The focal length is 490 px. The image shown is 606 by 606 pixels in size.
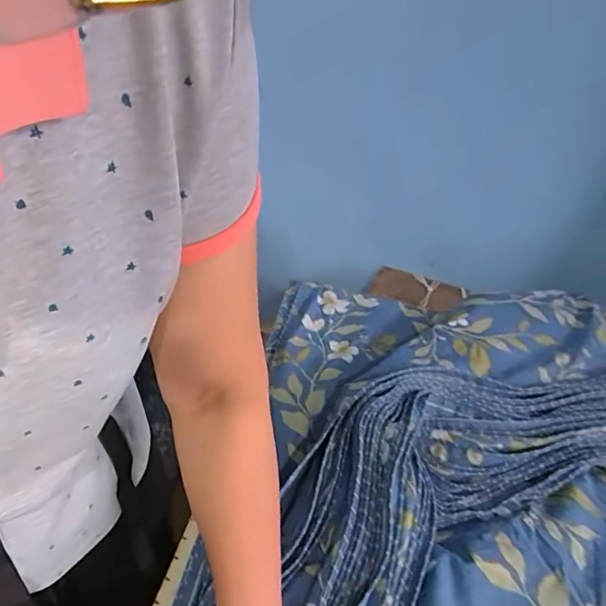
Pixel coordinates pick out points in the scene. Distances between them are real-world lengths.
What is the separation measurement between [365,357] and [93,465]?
18.83 inches

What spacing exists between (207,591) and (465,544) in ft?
0.886

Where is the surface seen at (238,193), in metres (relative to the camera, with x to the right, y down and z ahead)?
(-0.038, -0.059, 0.284)

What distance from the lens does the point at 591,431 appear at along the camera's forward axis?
0.611m

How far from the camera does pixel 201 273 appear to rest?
296mm

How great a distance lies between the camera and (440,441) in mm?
588

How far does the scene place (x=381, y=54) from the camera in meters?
1.351

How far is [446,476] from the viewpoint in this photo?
0.560 metres

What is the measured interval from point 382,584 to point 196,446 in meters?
0.228

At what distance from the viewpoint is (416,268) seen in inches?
61.15

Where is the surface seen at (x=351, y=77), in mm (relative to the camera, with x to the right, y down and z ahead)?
(110, -565, 1414)

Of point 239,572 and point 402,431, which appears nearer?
point 239,572

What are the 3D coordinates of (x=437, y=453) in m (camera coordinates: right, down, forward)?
(0.156, 0.180, 0.579)

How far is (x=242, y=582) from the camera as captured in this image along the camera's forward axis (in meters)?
0.334

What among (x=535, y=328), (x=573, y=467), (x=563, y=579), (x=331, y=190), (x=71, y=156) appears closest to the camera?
(x=71, y=156)

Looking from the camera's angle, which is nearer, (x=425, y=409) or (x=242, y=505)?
(x=242, y=505)

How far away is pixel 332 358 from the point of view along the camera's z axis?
773mm

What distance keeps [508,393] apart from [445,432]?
112 millimetres

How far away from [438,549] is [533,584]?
0.304ft

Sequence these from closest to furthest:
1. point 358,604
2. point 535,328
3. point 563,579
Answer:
point 358,604
point 563,579
point 535,328

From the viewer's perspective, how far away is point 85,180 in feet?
0.692

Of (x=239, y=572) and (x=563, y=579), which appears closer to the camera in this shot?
(x=239, y=572)

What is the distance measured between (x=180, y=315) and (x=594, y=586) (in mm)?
486
